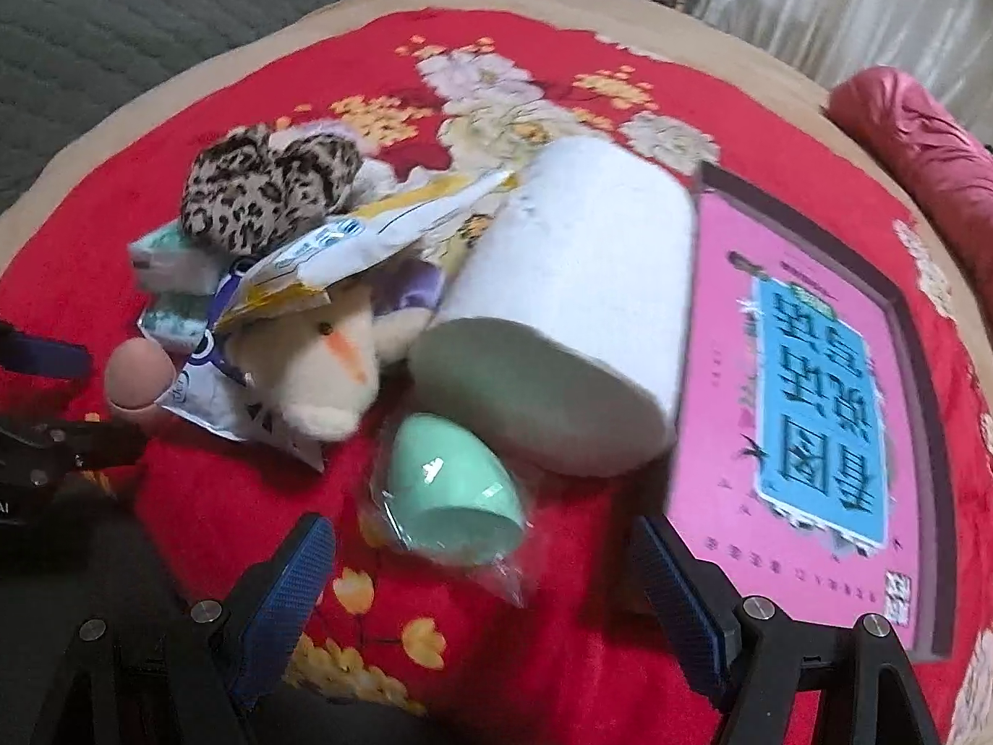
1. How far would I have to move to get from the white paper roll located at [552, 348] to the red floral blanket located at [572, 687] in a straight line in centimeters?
about 12.0 centimetres
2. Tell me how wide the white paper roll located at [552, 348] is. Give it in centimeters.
about 7.8 centimetres
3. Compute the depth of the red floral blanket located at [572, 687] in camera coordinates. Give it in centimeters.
about 13.5 centimetres
